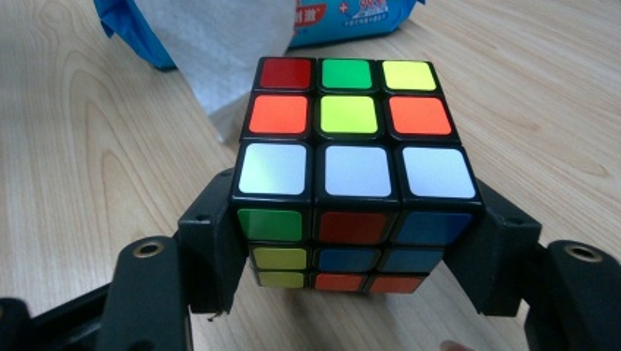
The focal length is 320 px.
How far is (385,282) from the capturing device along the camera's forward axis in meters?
0.095

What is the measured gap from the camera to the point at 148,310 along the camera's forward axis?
0.163ft

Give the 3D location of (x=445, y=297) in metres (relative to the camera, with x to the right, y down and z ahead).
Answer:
(0.055, 0.050, 0.128)

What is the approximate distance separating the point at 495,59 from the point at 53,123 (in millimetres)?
303

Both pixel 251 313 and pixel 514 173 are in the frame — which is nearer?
pixel 251 313

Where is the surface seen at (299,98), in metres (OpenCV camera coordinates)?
(-0.003, -0.020, 0.081)

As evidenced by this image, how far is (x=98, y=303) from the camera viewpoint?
0.206ft

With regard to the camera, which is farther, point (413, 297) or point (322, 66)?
point (413, 297)

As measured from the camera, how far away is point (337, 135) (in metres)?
0.074

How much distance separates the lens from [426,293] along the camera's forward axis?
129 millimetres

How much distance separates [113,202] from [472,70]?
245 mm

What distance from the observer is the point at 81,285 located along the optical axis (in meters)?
0.126

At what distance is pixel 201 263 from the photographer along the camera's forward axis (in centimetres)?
6.7

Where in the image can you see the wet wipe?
(220, 50)

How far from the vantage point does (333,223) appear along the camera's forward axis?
0.070m

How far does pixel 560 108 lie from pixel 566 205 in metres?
0.084

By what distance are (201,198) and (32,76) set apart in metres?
0.222

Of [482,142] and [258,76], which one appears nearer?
[258,76]
